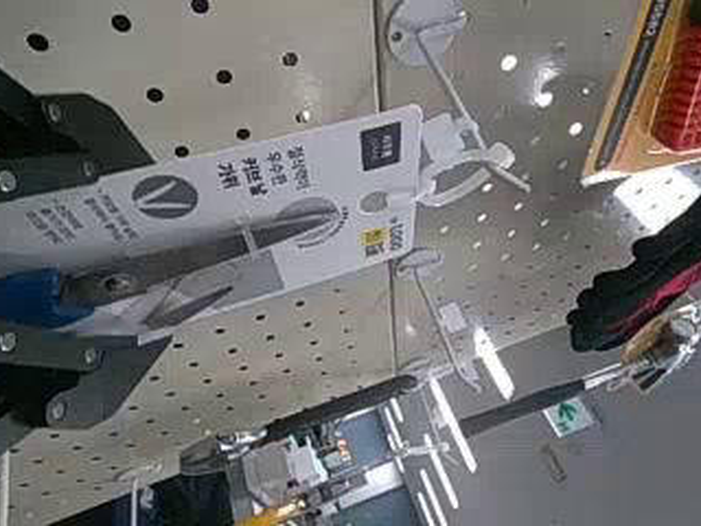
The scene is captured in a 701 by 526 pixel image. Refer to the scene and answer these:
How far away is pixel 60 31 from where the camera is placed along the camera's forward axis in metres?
0.172

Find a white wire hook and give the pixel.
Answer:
[476,158]

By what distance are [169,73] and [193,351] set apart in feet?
0.665

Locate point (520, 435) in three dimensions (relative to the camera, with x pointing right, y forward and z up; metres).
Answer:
(1.139, 3.125, -1.158)

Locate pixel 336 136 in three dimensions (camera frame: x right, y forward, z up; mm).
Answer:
(-4, 136, 36)

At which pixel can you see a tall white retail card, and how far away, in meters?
[351,158], 0.144 meters

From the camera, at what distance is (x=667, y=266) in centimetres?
31.1

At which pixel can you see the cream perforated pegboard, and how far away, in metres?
(196, 106), 0.208 metres

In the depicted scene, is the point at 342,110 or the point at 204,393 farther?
the point at 204,393

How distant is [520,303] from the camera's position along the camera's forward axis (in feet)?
1.499

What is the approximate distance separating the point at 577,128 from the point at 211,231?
0.824 ft

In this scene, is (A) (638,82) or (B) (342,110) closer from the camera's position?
(A) (638,82)

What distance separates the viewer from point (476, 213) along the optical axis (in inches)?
12.95

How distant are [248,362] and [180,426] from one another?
0.099m

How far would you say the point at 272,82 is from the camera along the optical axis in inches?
8.32

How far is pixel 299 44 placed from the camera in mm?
203

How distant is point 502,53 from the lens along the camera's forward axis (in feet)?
0.782

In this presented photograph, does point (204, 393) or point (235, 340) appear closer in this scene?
point (235, 340)

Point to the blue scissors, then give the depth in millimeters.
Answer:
(187,261), 150 millimeters

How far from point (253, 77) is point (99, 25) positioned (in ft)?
0.192

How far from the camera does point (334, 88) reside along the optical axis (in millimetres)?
223
